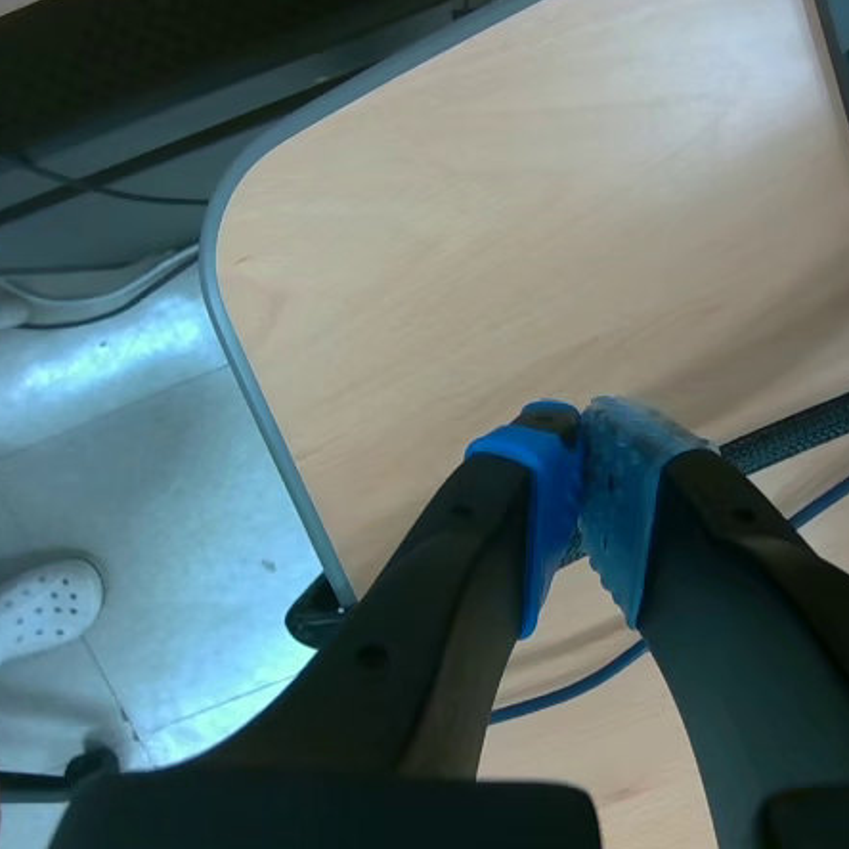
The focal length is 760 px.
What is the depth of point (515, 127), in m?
0.261
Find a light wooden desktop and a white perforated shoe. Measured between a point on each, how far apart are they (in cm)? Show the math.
Light wooden desktop: at (565, 182), depth ~ 26.6 cm
White perforated shoe: at (10, 610), depth ~ 93.0 cm
Difference in the image plane ~ 72.9 cm
Depth difference = 93.0 - 26.6 = 66.4 cm
Distance = sqrt(difference in the image plane**2 + depth difference**2) = sqrt(72.9**2 + 66.4**2) = 98.6 cm
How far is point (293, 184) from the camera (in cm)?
26.1
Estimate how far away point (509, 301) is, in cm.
27.3
